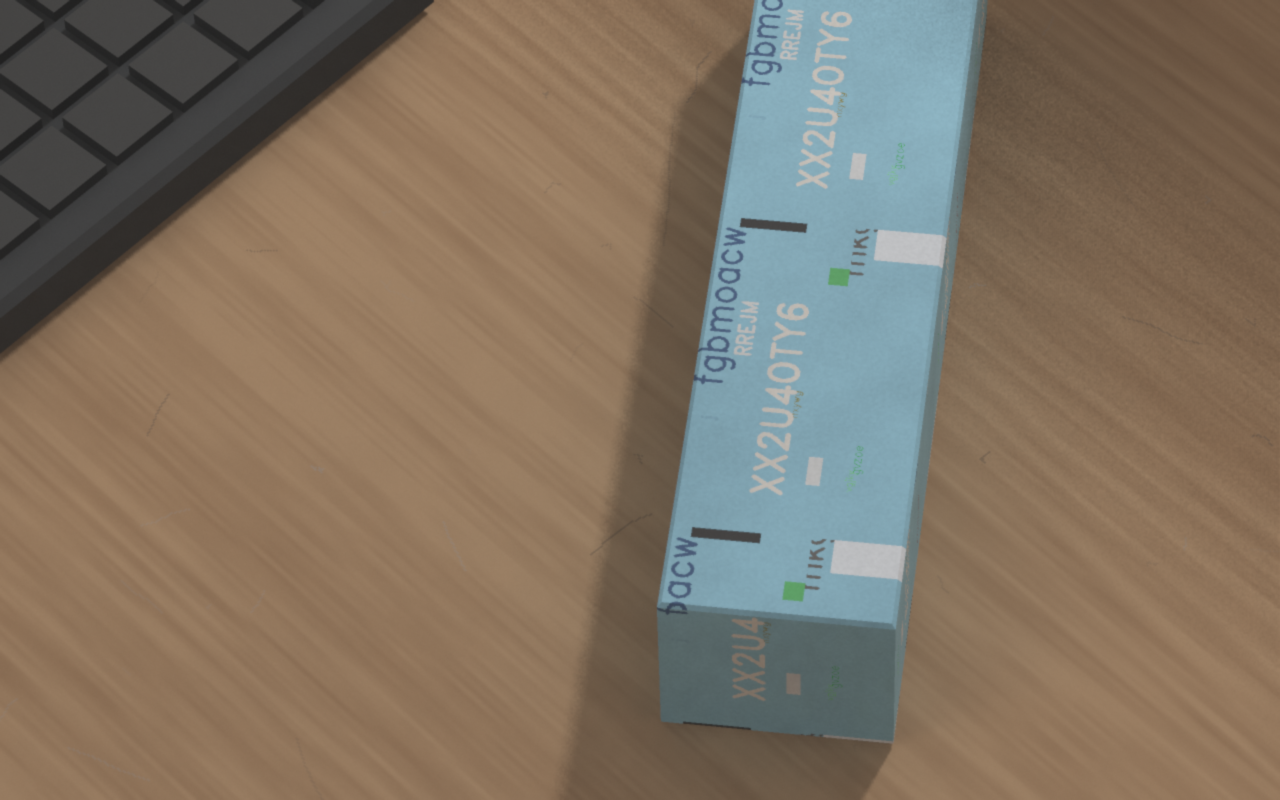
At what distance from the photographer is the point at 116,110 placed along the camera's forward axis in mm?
1214

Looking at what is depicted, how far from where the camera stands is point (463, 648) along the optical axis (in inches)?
45.23

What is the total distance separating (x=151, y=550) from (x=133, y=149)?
92 mm

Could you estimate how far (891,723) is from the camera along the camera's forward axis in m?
1.127

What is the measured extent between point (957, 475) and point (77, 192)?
0.188 m

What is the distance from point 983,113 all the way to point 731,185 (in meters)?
0.083

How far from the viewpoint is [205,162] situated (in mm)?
1215

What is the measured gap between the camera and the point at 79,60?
1223mm

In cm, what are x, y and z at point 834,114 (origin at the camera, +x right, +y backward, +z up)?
(3.9, -118.0, 5.7)

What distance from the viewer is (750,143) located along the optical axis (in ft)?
3.859

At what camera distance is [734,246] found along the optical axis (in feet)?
3.805

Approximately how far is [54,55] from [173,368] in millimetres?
76

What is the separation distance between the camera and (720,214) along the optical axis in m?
1.166

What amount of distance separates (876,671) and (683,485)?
2.01 inches

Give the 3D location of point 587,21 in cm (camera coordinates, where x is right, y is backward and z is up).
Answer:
(-1.1, -124.9, 8.0)

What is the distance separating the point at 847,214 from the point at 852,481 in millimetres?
66

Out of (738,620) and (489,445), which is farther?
(489,445)

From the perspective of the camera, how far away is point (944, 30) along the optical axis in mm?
1194

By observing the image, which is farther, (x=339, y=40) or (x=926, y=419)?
(x=339, y=40)

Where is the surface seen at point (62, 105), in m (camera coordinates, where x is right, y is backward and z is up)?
(-0.119, -1.217, 0.060)

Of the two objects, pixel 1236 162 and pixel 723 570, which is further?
pixel 1236 162
